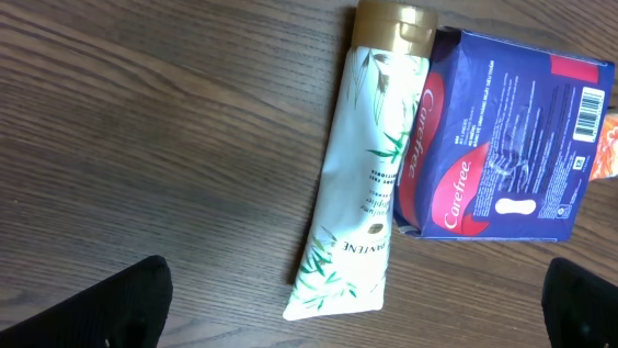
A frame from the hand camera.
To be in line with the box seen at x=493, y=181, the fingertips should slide 8.4cm to the right.
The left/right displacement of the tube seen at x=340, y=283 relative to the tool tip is 0.7cm to the left.
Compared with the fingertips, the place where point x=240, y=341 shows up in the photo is lower.
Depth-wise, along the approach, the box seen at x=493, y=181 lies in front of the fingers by 11.0cm.
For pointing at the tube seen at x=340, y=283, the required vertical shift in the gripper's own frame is down.
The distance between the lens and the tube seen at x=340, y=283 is 23.1cm.
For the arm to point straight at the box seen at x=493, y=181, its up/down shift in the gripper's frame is 3.6cm down.
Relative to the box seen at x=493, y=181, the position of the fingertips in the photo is lower.
